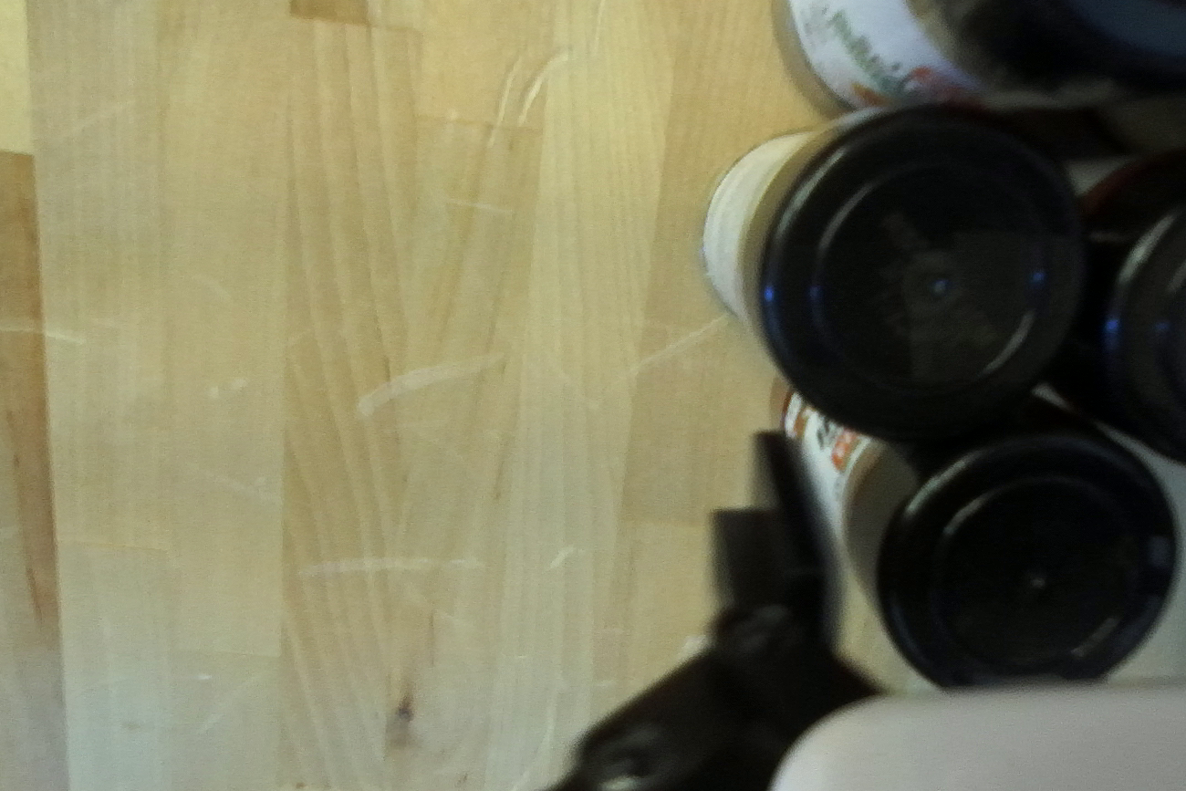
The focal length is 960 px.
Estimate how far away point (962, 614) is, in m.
0.140
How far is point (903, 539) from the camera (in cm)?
14.1
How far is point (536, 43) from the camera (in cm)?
21.4
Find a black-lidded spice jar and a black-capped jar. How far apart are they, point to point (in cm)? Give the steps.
Black-lidded spice jar: at (1001, 528), depth ~ 13.7 cm
Black-capped jar: at (891, 251), depth ~ 12.5 cm
Gap in the image plane ~ 4.2 cm
Depth gap = 13.7 - 12.5 = 1.2 cm
Distance = sqrt(gap in the image plane**2 + depth gap**2) = sqrt(4.2**2 + 1.2**2) = 4.4 cm
